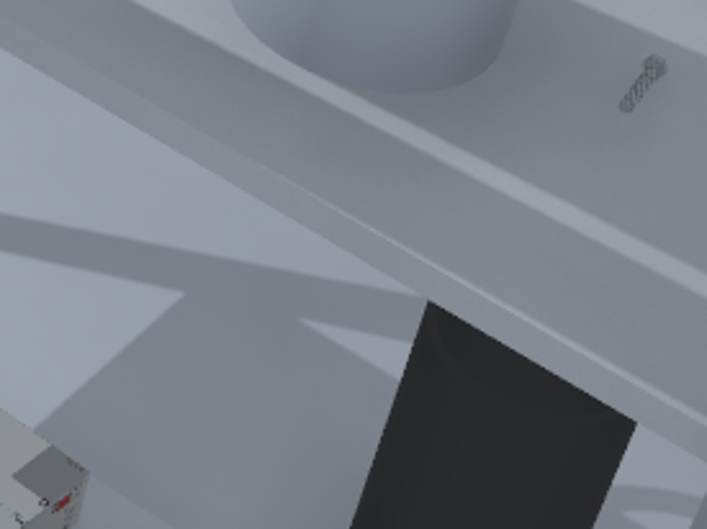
Please tell me the depth of the mug at (476, 502) as seen from the camera. I need it in metres. Format: JSON -> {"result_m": 0.791}
Please tell me the depth of the spot at (75, 358) as seen from the camera. I need it in metres. Format: JSON -> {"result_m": 0.899}
Please tell me the depth of the spot at (258, 401) as seen from the camera. I need it in metres. Format: JSON -> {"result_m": 0.904}
Please tell me the depth of the spot at (525, 494) as seen from the camera. I need it in metres. Format: JSON -> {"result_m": 0.786}
Please tell me the depth of the spot at (538, 186) as seen from the camera. I need it in metres. Format: JSON -> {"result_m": 0.546}
Please tell me the depth of the spot at (194, 34) as seen from the camera. I need it in metres. Format: JSON -> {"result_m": 0.557}
is the spot at (515, 335) behind the spot at (65, 317) depth-wise
Format: JSON -> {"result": false}
